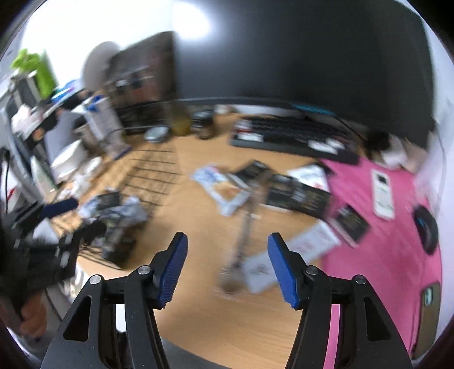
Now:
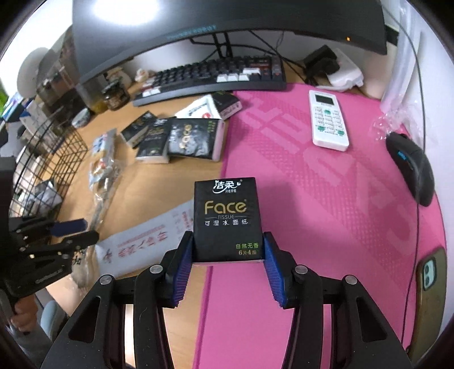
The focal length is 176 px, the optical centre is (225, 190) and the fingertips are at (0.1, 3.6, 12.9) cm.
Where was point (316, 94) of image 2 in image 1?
[377, 174]
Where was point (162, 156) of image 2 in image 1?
[288, 210]
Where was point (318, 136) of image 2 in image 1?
[377, 208]
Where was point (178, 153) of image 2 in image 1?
[300, 210]
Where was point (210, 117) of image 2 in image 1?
[323, 188]
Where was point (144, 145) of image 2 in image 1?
[271, 196]
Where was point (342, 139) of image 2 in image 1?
[390, 212]
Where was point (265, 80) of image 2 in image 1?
[345, 155]
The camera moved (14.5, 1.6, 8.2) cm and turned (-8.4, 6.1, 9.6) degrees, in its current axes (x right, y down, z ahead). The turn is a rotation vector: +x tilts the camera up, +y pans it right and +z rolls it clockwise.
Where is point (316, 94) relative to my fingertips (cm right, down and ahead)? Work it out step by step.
Match in image 1: (377, 174)
Lens distortion: too large to triangulate
Depth by eye ≈ 20.7 cm
Right of the camera ≈ 13.5 cm
Down from the camera ≈ -14.2 cm
Offset = (right, down, depth) - fingertips = (13.5, -14.2, 20.7) - (0.1, 3.6, 12.9) = (13.4, -17.8, 7.8) cm
Would the fingertips close on that exact spot? no
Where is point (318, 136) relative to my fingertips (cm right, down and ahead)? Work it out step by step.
Match in image 1: (377, 208)
Lens distortion: too large to triangulate
Depth by eye ≈ 17.0 cm
Right of the camera ≈ 10.3 cm
Down from the camera ≈ -6.0 cm
Offset = (right, down, depth) - fingertips = (10.3, -6.0, 17.0) - (0.1, 3.6, 12.9) = (10.2, -9.6, 4.1) cm
Would the fingertips close on that exact spot? no
